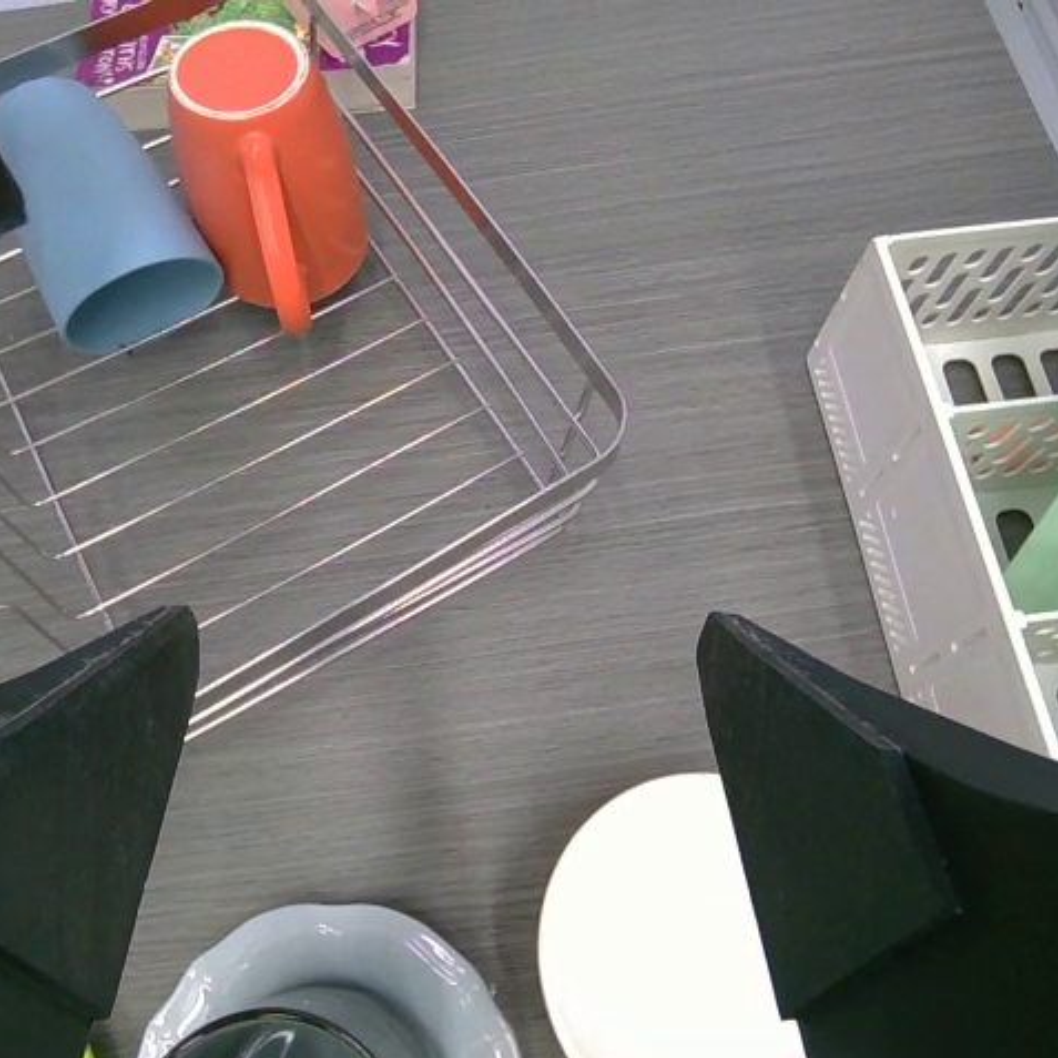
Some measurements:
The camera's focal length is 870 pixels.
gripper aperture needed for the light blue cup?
Approx. 6.5 centimeters
